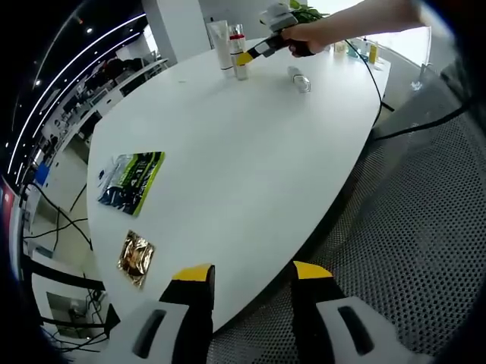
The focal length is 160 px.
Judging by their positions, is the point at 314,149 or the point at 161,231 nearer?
the point at 161,231

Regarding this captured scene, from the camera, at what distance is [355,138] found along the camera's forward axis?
199 mm

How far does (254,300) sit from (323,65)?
64.9 cm

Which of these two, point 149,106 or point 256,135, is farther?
point 149,106

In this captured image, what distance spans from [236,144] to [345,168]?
0.495ft

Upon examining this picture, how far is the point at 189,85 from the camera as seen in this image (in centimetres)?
39.7

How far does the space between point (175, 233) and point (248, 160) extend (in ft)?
0.418

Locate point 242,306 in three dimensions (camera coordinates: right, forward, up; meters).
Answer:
(-0.007, 0.121, -0.106)

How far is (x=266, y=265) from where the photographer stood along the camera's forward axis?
138mm

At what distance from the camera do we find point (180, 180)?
203 mm

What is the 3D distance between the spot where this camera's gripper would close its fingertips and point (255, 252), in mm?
24

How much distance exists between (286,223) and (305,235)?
0.024 metres

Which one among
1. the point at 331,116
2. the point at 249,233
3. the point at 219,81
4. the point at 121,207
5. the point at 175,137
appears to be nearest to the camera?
the point at 249,233

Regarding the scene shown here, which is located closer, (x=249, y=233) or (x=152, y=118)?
(x=249, y=233)

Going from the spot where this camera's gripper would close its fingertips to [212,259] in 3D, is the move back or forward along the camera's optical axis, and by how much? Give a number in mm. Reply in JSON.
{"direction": "forward", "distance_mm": 23}

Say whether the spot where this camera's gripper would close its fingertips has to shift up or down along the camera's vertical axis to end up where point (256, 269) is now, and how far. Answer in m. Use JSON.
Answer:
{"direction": "down", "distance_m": 0.022}

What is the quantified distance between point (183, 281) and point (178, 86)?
0.572 m

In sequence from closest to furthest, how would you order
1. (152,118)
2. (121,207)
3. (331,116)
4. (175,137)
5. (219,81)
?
(121,207) < (331,116) < (175,137) < (152,118) < (219,81)

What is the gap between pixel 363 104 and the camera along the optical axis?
0.808ft

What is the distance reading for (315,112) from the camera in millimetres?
238

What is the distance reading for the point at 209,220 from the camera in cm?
16.9

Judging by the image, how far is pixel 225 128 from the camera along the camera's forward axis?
243 mm

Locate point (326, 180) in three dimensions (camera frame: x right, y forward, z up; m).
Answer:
(0.089, 0.172, 0.013)

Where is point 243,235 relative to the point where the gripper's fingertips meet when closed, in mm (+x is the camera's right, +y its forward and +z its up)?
(-4, 31, 6)

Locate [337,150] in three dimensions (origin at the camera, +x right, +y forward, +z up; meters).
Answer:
(0.119, 0.191, 0.057)

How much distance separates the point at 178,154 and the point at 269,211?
0.169m

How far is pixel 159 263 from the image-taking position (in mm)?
150
